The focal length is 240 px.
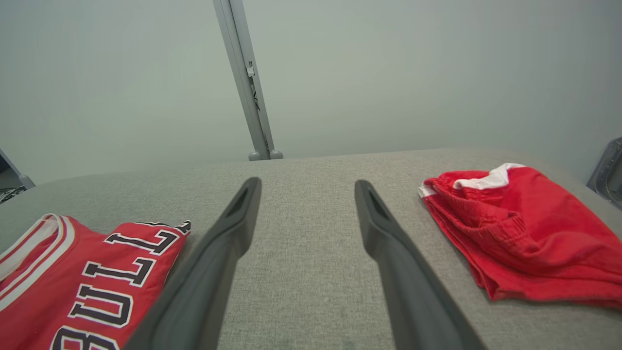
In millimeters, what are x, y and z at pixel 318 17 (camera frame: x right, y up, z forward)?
(21, 354, 538)

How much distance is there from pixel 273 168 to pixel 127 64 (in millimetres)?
564

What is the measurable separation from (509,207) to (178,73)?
749 mm

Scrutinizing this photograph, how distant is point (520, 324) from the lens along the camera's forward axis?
0.555ft

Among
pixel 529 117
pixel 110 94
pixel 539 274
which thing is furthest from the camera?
pixel 110 94

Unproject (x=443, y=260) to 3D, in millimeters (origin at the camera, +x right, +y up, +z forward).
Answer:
(126, -82, 220)

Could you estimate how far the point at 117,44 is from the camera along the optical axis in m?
0.606

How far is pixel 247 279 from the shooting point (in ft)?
0.741

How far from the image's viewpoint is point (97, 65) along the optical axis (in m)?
0.640

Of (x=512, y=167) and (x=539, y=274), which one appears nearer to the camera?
(x=539, y=274)

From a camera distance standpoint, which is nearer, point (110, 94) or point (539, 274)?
point (539, 274)

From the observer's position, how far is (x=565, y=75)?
542 mm

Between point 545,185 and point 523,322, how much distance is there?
0.156 metres

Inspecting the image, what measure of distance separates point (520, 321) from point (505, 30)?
0.616 meters

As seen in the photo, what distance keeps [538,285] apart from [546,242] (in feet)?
0.114

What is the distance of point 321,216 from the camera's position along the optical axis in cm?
28.6

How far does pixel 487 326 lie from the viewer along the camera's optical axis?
0.562ft

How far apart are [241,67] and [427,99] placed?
49.0cm

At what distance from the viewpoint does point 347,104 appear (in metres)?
0.642

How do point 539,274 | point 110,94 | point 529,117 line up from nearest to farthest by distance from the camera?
point 539,274
point 529,117
point 110,94

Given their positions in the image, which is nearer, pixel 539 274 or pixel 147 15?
pixel 539 274

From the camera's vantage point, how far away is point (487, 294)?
0.190 m

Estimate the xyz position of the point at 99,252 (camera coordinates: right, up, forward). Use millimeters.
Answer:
(-197, -75, 217)
